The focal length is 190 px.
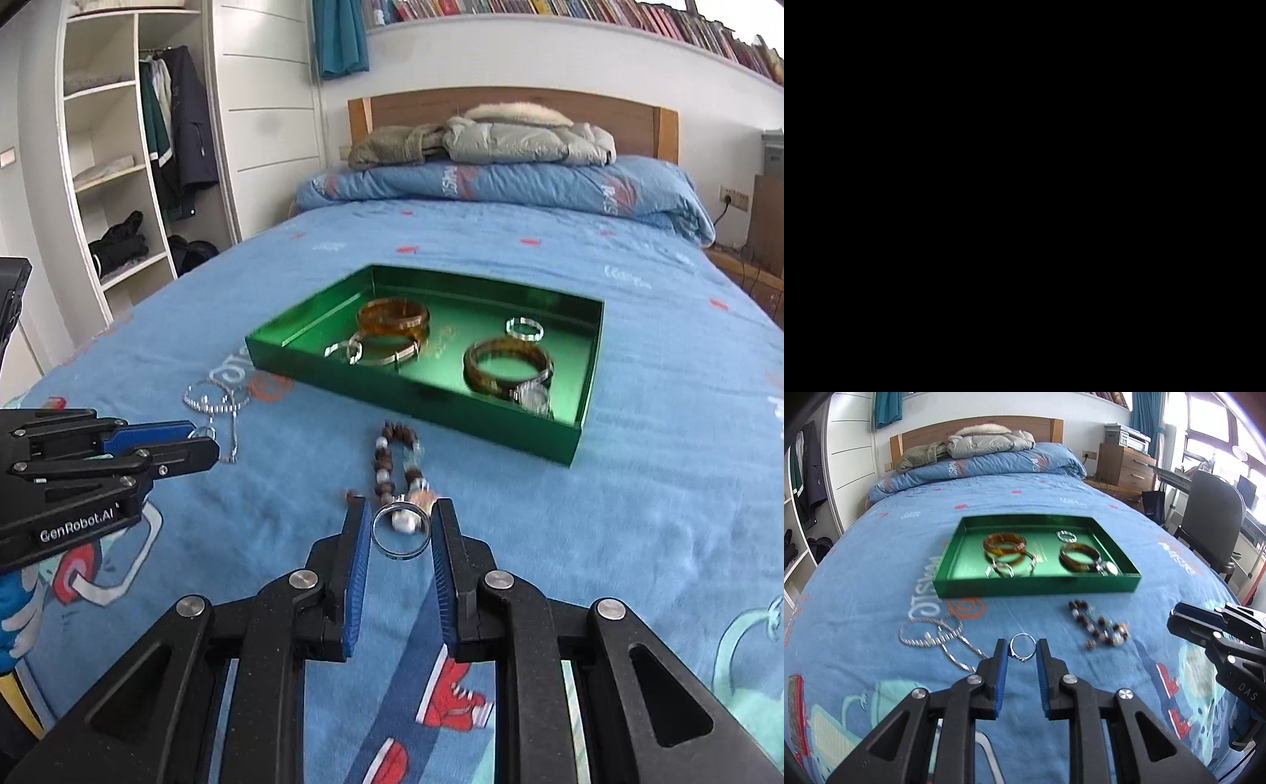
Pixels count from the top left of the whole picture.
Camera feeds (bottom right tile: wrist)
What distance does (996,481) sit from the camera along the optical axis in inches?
31.41

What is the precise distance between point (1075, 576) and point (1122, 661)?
0.12 meters

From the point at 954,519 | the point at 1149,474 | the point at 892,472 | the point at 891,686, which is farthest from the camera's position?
the point at 1149,474

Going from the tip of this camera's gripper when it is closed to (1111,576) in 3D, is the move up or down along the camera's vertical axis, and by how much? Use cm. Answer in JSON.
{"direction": "up", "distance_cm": 6.1}

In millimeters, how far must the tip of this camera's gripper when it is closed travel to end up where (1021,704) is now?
72

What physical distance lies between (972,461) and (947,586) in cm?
109.7

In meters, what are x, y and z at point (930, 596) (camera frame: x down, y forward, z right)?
(0.003, 0.237, -0.129)

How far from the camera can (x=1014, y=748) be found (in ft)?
0.41

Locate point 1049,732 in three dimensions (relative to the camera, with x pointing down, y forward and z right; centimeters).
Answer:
(12.6, 13.5, 2.5)

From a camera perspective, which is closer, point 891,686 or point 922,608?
point 891,686

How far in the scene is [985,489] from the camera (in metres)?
0.68

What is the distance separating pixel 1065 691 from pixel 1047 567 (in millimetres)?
232

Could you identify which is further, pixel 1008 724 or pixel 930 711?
pixel 1008 724

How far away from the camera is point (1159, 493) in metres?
1.14

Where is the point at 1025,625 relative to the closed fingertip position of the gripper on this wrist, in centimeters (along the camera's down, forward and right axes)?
(0.0, 8.2, 0.4)

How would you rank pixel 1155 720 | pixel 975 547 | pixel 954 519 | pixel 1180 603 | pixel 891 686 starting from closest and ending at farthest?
pixel 1155 720 → pixel 1180 603 → pixel 891 686 → pixel 975 547 → pixel 954 519

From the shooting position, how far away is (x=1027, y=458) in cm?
97.9

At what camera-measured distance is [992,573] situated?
0.27 meters

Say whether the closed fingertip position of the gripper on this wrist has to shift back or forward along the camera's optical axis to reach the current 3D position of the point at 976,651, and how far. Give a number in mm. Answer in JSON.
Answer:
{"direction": "forward", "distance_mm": 59}

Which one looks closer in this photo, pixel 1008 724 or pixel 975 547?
pixel 1008 724

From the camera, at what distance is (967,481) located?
0.83m

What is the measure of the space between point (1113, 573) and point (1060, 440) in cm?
168.8

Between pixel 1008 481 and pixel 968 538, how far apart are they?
0.64 metres

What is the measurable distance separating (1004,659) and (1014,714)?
0.08 meters

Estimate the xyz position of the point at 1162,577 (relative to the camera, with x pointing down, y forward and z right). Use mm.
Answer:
(-34, 288, 275)

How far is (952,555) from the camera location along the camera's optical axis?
291mm

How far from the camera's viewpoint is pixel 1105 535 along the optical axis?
13.10 inches
